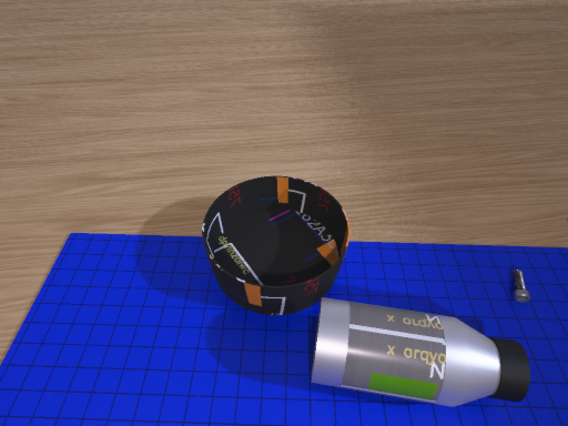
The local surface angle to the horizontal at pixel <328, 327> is 10 deg.
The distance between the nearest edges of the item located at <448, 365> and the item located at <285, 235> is 0.008m.
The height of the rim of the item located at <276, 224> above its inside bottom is 0.031m.
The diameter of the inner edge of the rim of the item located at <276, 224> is 0.092m.
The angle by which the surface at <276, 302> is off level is 85 deg.
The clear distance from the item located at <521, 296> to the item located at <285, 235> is 0.113m.
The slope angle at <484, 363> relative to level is 32 deg.
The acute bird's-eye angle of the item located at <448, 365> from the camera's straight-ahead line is 81 deg.
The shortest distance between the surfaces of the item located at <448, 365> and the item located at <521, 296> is 0.050m.
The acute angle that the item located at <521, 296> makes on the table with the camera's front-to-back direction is 14 deg.
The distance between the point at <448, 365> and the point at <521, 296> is 0.101m.
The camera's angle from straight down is 43 deg.
